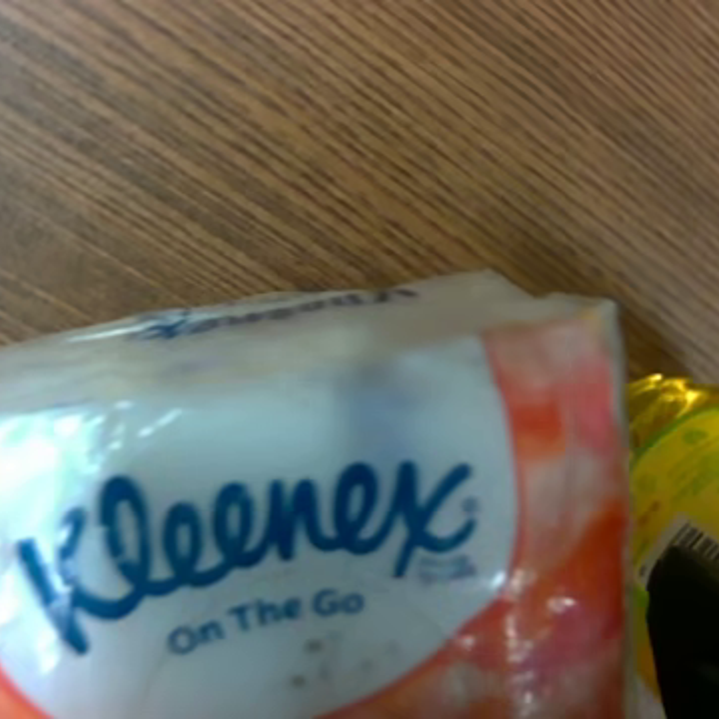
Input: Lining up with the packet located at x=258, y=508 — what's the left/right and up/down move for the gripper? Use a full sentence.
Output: In the wrist camera view, aligning the jaws with the packet located at x=258, y=508 takes a move of 0.4 cm left and 3.2 cm up.
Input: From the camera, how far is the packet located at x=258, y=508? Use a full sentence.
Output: From the look of it, the packet located at x=258, y=508 is 6.2 cm from the camera.
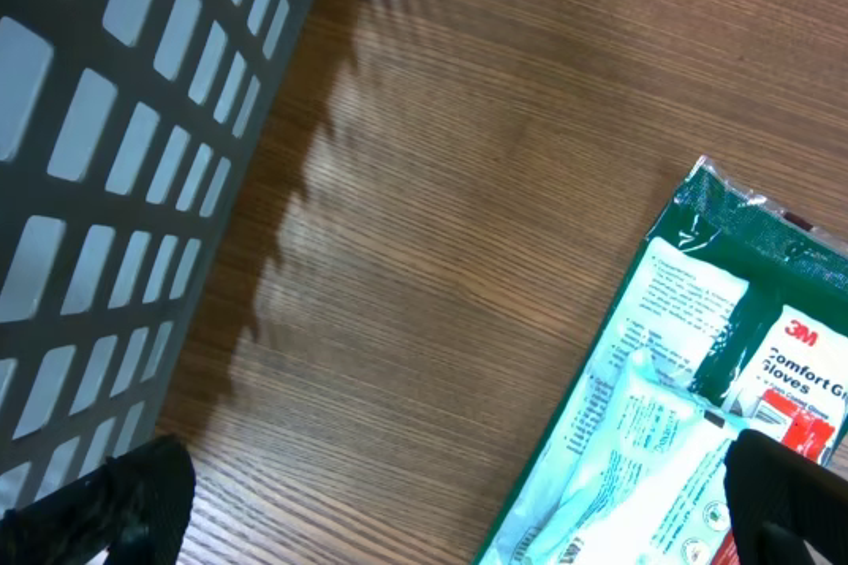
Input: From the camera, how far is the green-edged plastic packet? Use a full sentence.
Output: From the look of it, the green-edged plastic packet is 25.3 cm from the camera.
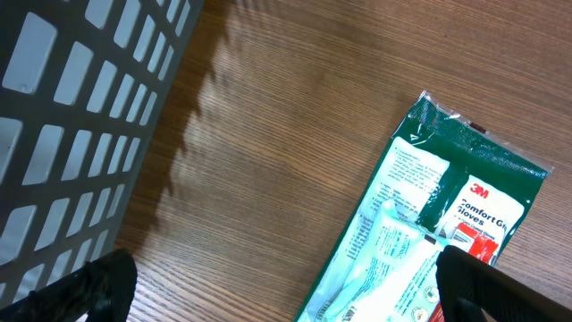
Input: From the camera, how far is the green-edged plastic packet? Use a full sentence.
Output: From the look of it, the green-edged plastic packet is 25.3 cm from the camera.
